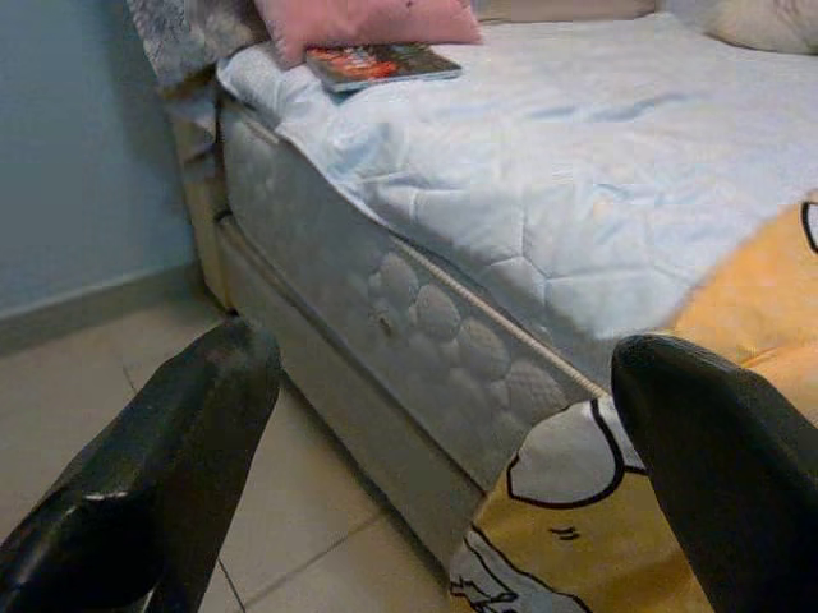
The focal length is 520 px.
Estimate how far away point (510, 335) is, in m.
0.476
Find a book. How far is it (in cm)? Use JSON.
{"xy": [382, 64], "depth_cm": 76.8}
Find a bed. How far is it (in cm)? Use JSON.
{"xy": [537, 216], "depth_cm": 49.3}
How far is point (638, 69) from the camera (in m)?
0.905
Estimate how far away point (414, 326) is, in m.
0.581
